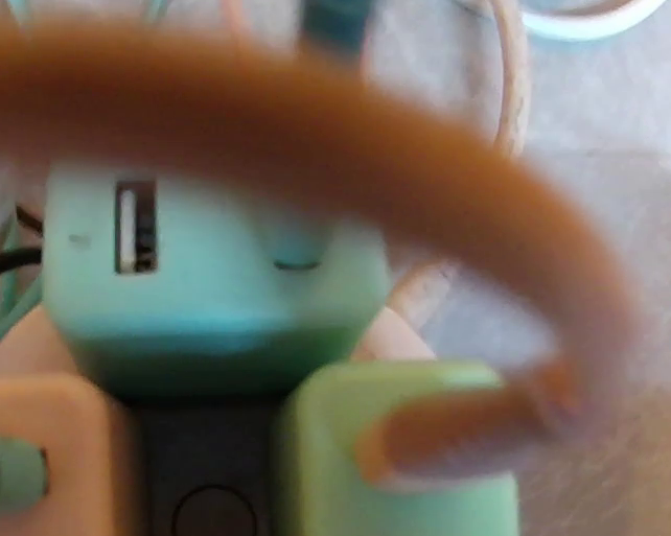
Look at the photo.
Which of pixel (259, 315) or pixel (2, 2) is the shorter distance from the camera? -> pixel (259, 315)
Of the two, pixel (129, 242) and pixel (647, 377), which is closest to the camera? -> pixel (129, 242)
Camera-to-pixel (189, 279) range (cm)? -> 6.8
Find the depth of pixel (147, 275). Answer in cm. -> 6.8
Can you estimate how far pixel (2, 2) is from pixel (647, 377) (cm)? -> 19.6
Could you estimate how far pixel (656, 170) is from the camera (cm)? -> 19.5
